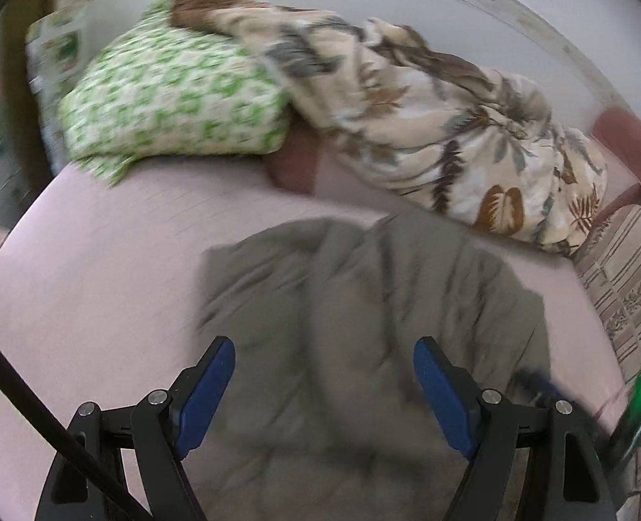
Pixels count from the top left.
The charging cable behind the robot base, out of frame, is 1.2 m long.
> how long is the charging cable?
1.2 m
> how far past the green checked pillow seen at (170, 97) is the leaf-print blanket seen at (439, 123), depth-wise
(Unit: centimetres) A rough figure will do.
10 cm
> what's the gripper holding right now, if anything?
nothing, the jaws are open
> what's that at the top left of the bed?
It's a green and white patterned pillow.
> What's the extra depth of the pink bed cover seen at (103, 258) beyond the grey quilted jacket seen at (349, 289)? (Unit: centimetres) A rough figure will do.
8 cm
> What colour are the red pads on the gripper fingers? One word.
Blue
